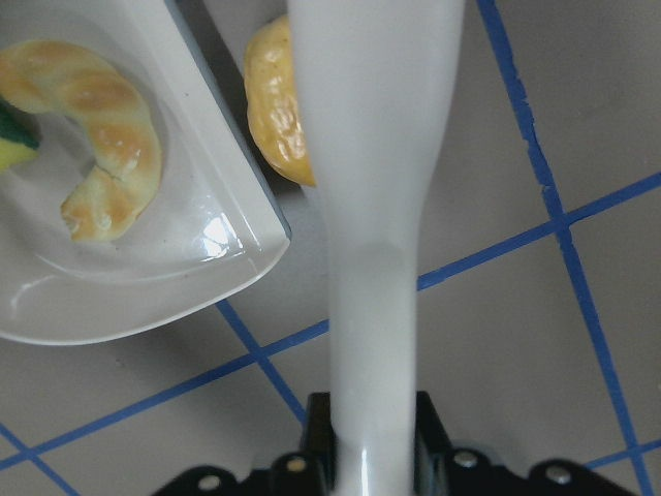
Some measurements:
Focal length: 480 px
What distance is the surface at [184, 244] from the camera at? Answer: Around 32.8 centimetres.
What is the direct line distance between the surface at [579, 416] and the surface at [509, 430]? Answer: Around 6.0 centimetres.
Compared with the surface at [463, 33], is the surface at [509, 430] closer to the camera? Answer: No.
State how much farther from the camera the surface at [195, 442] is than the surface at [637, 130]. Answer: Around 11.7 centimetres.
